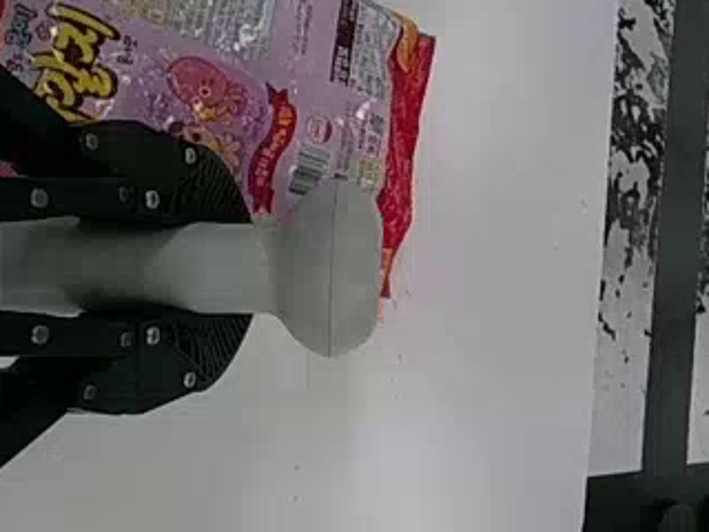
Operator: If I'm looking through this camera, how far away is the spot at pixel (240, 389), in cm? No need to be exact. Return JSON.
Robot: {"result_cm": 28}
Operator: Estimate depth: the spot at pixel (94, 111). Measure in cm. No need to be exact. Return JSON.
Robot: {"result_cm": 21}
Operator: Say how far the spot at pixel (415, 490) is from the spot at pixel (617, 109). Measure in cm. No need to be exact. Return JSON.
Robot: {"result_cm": 174}
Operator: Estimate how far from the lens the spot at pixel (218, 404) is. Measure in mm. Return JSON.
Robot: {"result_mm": 277}
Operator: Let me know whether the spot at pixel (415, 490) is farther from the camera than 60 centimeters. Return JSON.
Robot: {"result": false}
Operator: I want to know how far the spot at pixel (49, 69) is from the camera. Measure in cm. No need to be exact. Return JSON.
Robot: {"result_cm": 21}
